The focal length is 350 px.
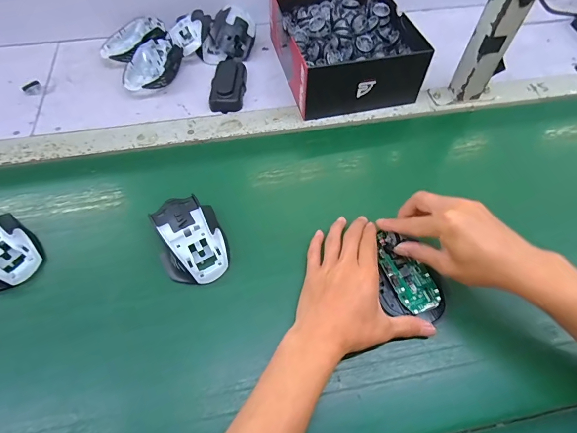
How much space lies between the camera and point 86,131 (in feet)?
1.679

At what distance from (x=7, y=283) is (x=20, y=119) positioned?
0.284 meters

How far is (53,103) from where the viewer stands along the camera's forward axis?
0.547 metres

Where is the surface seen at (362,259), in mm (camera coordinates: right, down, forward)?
(77, 45, 361)

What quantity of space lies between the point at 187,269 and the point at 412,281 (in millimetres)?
245

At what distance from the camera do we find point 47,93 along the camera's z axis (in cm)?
55.8

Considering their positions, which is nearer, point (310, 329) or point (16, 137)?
point (310, 329)

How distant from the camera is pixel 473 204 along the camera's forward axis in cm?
33.3

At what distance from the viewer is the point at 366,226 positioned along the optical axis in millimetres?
403

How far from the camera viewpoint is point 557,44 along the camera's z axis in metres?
0.654

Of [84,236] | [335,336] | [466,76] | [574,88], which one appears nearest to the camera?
[335,336]

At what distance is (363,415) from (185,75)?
54.9cm

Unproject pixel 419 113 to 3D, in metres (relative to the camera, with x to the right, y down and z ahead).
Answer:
(0.203, -0.159, 0.539)

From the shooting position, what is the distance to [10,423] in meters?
0.308

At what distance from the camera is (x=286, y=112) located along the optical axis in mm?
542

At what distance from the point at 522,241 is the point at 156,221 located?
372 mm

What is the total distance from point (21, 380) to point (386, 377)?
34.4 cm

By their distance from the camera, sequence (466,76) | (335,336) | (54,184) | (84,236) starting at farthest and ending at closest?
(466,76) > (54,184) > (84,236) > (335,336)

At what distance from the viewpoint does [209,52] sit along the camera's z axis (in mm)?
606

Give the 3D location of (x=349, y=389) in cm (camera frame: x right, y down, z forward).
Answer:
(5.8, 16.4, 33.1)

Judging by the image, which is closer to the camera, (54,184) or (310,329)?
(310,329)

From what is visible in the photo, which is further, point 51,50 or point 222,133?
point 51,50

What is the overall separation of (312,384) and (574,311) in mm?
229
